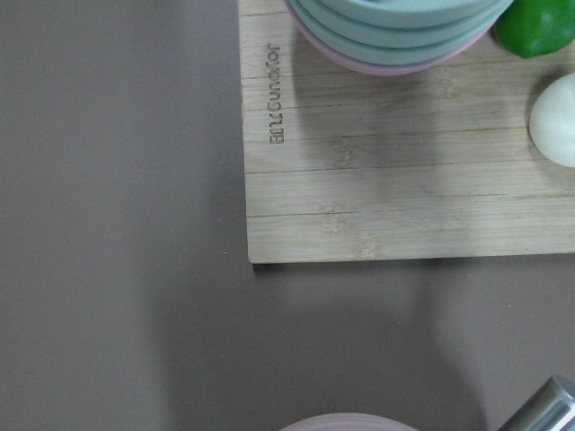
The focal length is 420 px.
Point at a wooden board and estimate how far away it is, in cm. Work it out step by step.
Position in the image: (418, 165)
Edge pixels: (243, 131), (526, 131)
Apparent size = 526 - 243 = 283 px
Physical size ≈ 19.4 cm
Distance = focal length × physical size / apparent size = 420 × 19.4 / 283 = 28.8 cm
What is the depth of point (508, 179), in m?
0.283
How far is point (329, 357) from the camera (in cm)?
30.4
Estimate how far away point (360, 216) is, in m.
0.290
